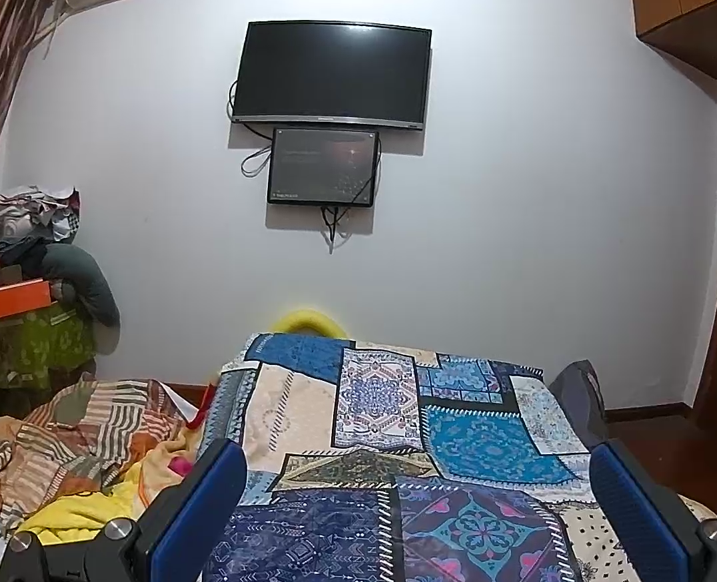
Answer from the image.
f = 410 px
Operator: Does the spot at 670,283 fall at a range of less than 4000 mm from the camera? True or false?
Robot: True.
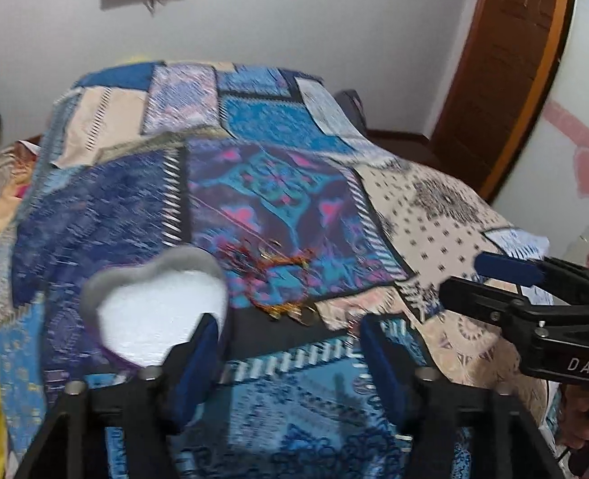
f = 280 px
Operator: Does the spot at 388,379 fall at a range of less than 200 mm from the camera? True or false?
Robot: True.
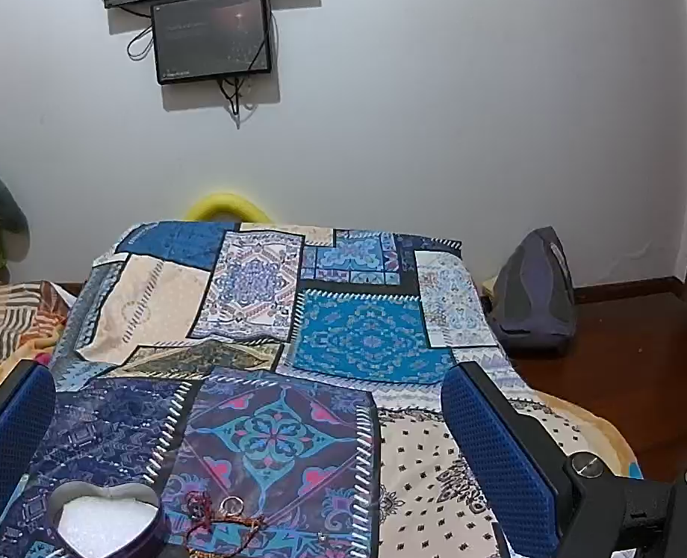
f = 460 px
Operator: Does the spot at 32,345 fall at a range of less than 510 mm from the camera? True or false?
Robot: False.
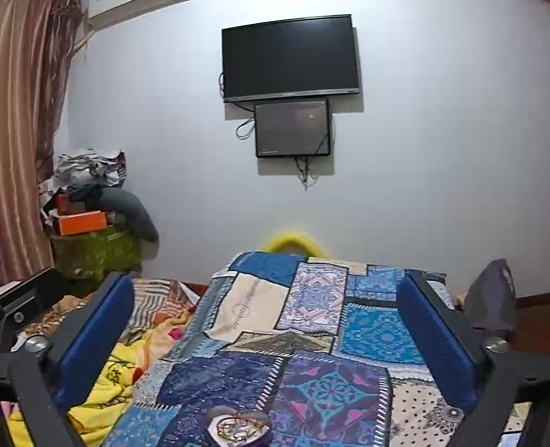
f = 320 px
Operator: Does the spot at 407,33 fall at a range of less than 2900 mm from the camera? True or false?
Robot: True.
